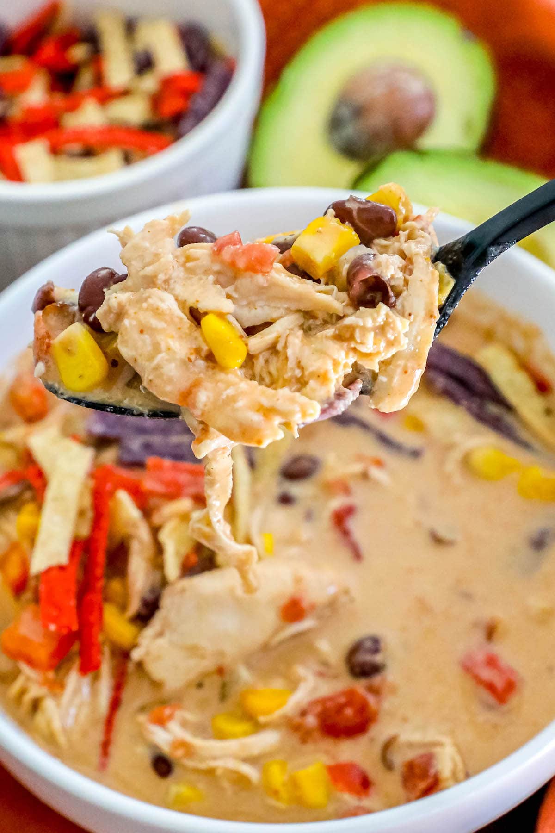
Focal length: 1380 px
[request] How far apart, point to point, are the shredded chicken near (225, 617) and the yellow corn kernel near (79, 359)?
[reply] 62 mm
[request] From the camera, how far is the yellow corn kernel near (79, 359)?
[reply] 197 mm
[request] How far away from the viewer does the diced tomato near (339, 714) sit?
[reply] 230 mm
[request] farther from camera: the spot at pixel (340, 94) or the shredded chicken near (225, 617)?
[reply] The spot at pixel (340, 94)
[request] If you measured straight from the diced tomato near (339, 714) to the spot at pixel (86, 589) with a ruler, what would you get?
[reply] 49 mm
